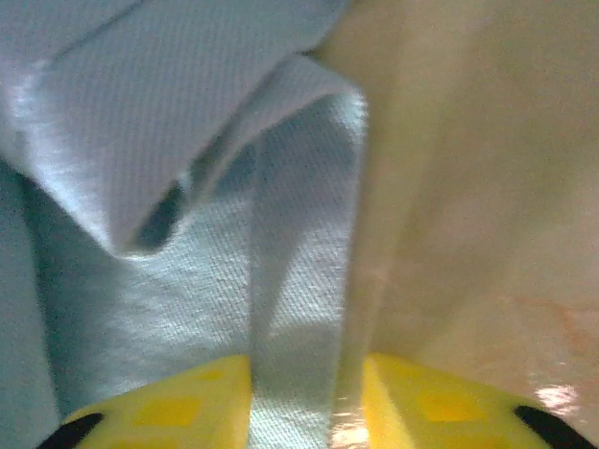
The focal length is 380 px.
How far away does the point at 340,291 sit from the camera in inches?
3.48

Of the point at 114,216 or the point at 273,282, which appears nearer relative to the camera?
the point at 114,216

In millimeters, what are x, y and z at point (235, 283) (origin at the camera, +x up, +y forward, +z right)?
(-14, 92, -16)

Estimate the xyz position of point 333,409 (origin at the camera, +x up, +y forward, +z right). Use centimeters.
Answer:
(-4.7, 9.4, 0.9)

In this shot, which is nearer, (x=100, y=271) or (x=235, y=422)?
(x=235, y=422)

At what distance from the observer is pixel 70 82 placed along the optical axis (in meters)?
0.07

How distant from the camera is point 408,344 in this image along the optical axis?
8.8cm

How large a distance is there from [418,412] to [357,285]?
0.03 m

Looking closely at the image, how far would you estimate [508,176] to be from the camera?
0.08 metres

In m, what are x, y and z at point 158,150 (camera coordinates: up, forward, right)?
(0.014, 0.068, -0.026)

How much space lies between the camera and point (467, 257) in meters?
0.08

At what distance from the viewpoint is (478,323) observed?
0.08m

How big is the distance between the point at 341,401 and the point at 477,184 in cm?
6.1

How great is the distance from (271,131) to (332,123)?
0.047 feet

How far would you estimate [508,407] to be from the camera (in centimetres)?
6.3

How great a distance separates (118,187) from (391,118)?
0.06 m

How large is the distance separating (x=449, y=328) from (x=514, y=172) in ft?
0.12

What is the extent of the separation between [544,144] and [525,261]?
0.03m

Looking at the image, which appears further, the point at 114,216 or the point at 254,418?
the point at 254,418

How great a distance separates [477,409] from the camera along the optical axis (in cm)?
6.3

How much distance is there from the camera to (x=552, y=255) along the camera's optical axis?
0.259ft
